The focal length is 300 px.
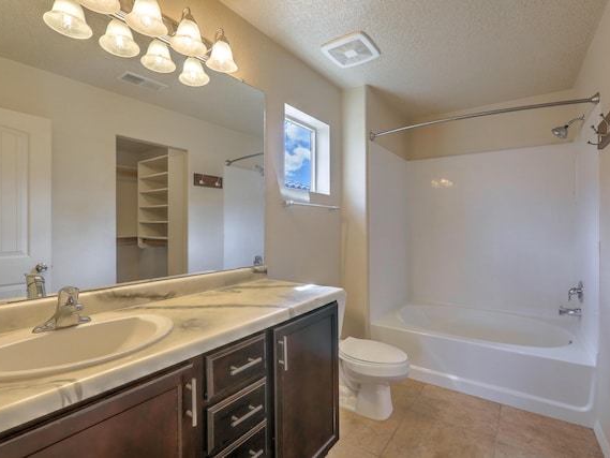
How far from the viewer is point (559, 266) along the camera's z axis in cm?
265

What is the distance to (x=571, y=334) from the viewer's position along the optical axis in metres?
2.34

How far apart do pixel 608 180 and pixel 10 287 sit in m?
2.68

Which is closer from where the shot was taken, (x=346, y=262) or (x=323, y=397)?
(x=323, y=397)

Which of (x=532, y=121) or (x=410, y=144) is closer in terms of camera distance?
(x=532, y=121)

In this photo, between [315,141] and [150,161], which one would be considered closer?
[150,161]

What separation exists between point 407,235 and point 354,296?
1.18 metres

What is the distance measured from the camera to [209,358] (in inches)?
36.5

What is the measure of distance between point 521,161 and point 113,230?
10.7 feet

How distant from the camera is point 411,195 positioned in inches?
131

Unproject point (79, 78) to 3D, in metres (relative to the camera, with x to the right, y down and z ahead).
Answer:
(-0.84, -0.56, 1.15)

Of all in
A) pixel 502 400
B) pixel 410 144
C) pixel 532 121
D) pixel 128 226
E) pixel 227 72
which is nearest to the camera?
pixel 128 226

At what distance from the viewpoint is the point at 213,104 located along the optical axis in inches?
64.1

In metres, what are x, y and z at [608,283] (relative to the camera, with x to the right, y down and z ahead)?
(1.61, 0.29, 1.58)

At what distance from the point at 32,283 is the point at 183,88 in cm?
103

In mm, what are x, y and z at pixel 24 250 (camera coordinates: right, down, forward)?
(-955, 73, 1057)

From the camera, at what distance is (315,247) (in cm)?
229

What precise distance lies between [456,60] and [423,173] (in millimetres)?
1291

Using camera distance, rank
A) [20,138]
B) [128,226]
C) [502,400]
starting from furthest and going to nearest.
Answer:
[502,400], [128,226], [20,138]

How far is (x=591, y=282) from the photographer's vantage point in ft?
6.63

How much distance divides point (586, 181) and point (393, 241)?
1.50 metres

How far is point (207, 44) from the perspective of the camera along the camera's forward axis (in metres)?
1.53

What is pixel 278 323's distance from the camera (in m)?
1.17
